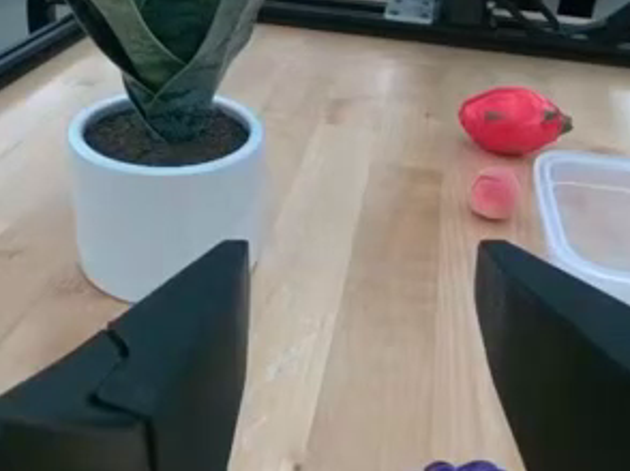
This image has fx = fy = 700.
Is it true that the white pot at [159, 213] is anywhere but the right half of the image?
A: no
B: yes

B: yes

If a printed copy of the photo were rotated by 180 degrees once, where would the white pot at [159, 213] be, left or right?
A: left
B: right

B: right

